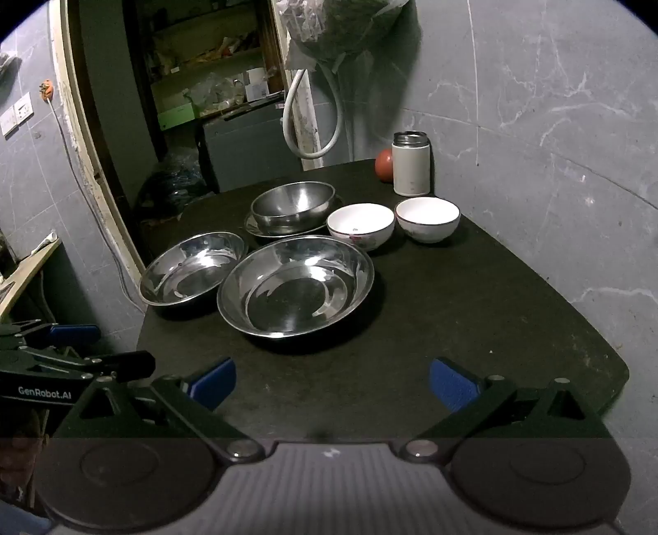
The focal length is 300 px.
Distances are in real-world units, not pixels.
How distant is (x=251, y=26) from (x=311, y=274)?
210.4 cm

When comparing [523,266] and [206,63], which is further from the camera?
[206,63]

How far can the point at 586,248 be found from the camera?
229mm

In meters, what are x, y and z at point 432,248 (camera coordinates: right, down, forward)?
(0.123, -0.044, 0.377)

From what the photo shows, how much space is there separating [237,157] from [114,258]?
645 millimetres

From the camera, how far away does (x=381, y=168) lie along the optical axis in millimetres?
543

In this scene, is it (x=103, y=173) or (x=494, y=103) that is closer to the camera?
(x=494, y=103)

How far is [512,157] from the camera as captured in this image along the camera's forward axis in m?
0.298

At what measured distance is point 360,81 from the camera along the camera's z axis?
639 millimetres

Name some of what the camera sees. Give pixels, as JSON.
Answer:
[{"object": "wall switch", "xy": [17, 114]}]

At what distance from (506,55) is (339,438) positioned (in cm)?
41.4

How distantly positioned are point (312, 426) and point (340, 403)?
0.029 metres

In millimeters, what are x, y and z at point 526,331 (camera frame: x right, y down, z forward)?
(182, 46, 249)

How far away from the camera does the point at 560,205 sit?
251 millimetres

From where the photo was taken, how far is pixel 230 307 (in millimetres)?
300

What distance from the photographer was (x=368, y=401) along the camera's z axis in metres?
0.222

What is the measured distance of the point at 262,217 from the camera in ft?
1.288

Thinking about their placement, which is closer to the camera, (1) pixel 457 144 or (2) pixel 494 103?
(2) pixel 494 103
